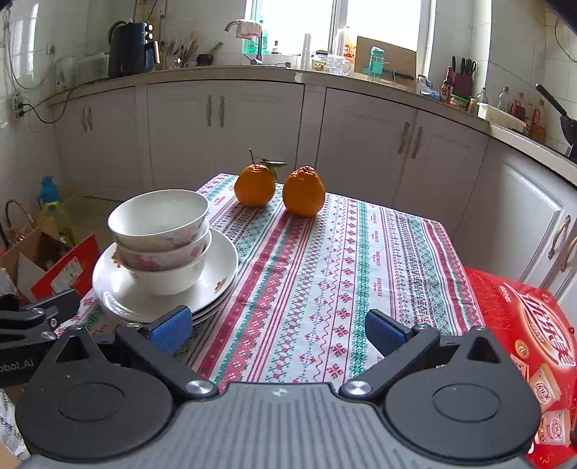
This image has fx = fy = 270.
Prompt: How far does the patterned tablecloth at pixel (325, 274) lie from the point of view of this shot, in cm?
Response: 38 cm

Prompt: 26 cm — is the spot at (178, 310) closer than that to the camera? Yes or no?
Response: yes

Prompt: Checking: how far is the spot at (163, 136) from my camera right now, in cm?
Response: 114 cm

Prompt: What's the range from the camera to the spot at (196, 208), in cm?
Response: 29 cm

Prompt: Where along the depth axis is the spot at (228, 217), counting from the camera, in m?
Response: 0.48 m

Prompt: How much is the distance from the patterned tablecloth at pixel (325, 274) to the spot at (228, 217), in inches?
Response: 8 in

